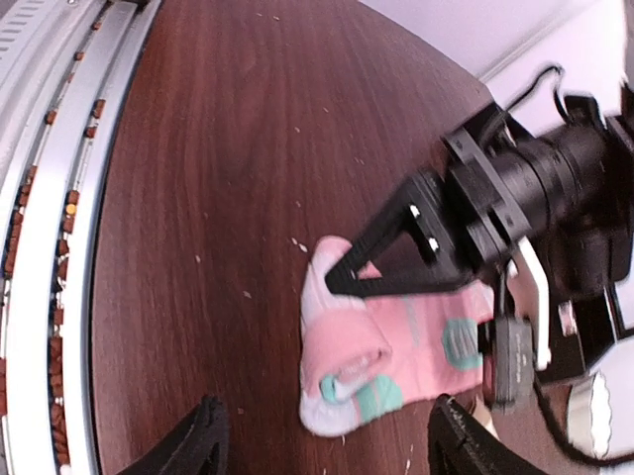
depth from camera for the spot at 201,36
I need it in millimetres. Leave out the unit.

246

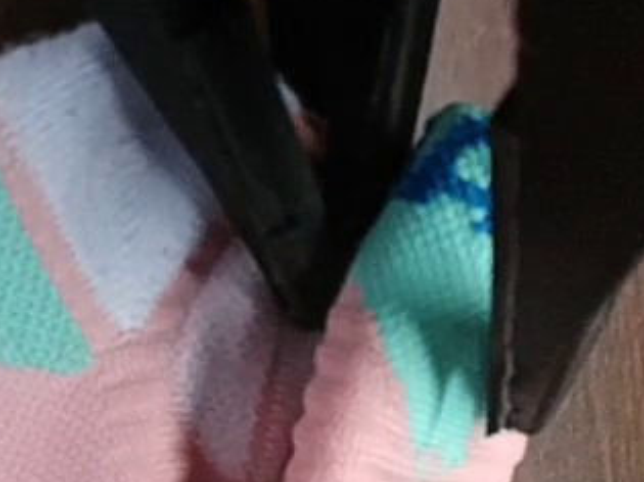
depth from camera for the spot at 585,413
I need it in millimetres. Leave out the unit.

139

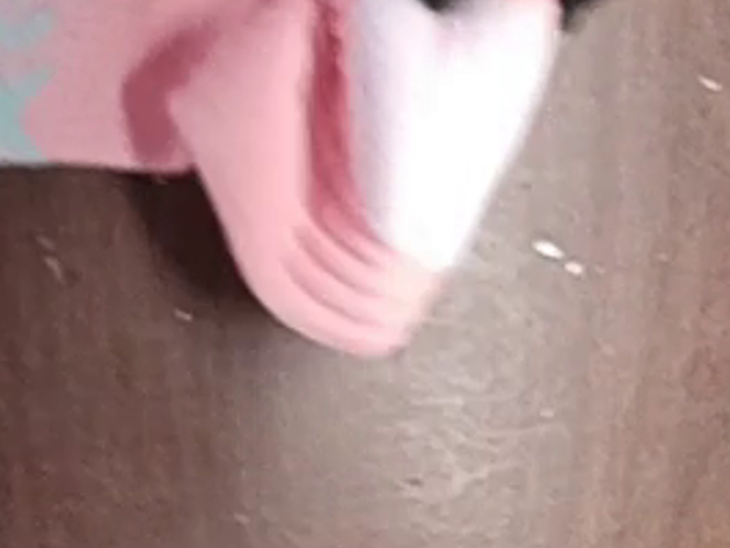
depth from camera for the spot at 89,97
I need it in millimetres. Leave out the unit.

136

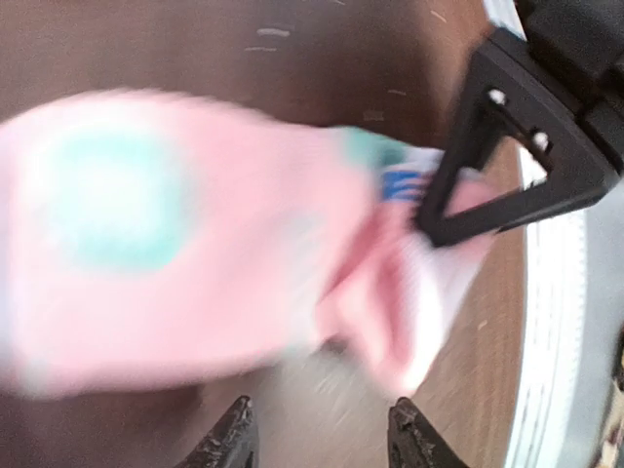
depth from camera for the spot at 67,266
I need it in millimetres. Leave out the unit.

80

